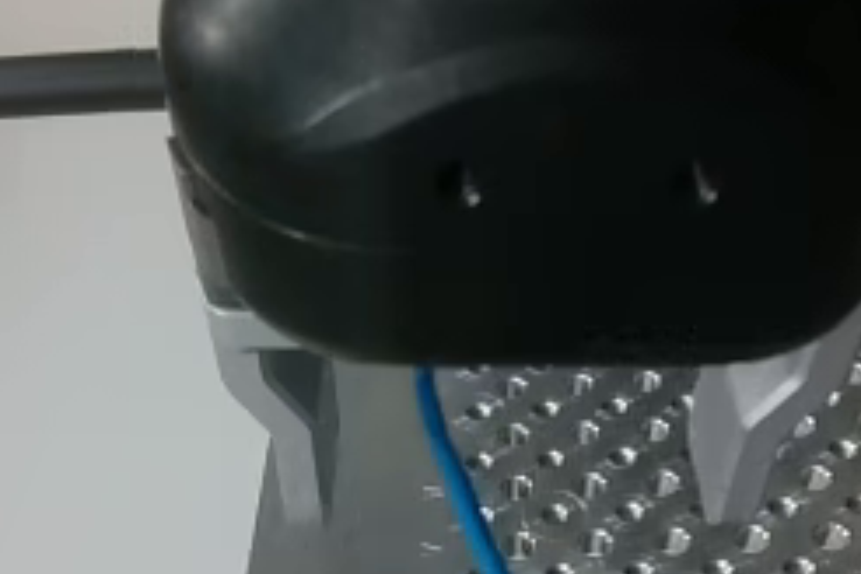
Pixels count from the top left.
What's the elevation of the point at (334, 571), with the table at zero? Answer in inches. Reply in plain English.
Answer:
The point at (334, 571) is 0 inches above the table.
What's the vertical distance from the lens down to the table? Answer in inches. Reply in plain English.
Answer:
The lens's height over the table is 9 inches.
